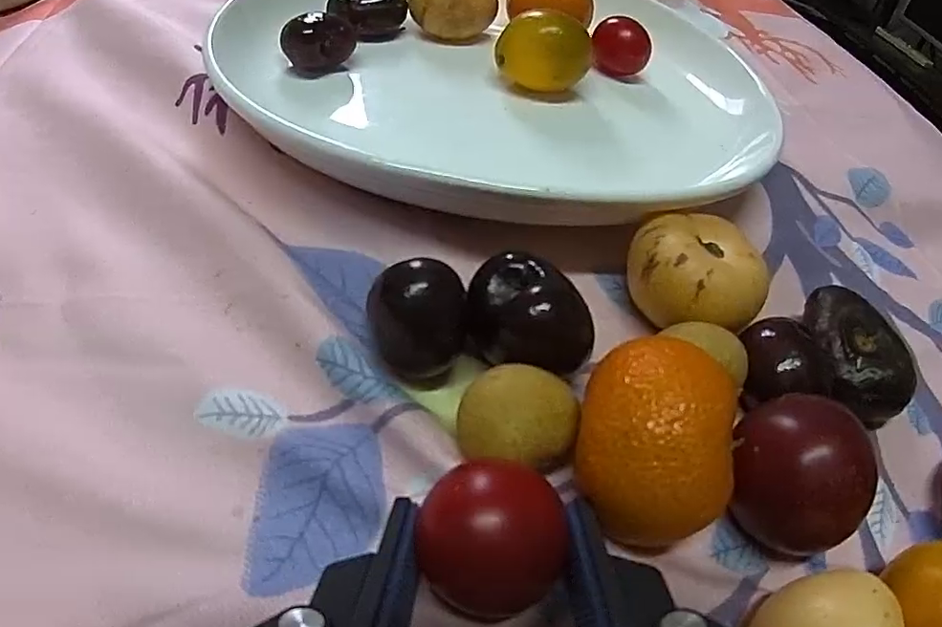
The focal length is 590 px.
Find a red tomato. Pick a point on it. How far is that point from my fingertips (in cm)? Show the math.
Where the fingertips would meet: pixel (487, 518), depth ≈ 13.1 cm
Red tomato: pixel (492, 536), depth ≈ 10.2 cm
Forward = object depth - fingertip depth = 10.2 - 13.1 = -2.9 cm
Right of the fingertips ≈ 0.1 cm
Down from the fingertips ≈ -0.4 cm
Straight-line distance = √(forward² + right² + down²) = √((-2.9)² + 0.1² + (-0.4)²) = 2.9 cm
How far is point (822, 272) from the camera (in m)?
0.214
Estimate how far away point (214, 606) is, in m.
0.107
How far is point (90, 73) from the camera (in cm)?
22.6
